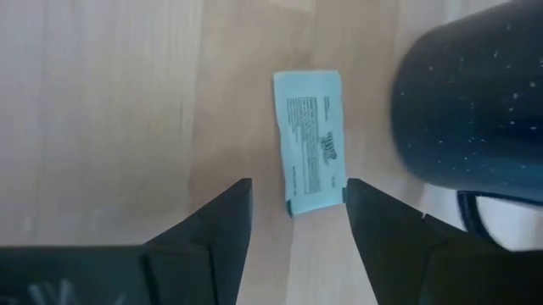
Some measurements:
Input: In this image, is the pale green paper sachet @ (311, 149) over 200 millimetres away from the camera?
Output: No.
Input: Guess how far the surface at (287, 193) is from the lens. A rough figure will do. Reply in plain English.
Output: I'd say 125 millimetres.
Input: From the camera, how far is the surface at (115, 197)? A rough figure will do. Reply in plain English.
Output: Roughly 97 millimetres from the viewpoint.
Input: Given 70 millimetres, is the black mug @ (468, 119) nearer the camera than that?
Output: No.
